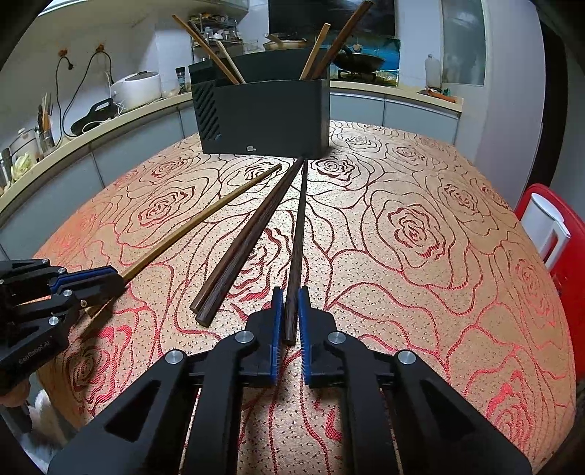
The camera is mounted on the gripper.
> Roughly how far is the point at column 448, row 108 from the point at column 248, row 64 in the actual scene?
99.2 cm
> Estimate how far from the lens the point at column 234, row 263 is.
14.9 cm
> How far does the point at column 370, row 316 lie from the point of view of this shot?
12.1 cm
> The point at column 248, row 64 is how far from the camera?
26.3 cm
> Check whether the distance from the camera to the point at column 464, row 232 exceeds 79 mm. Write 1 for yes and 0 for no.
1
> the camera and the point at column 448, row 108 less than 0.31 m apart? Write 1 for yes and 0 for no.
0
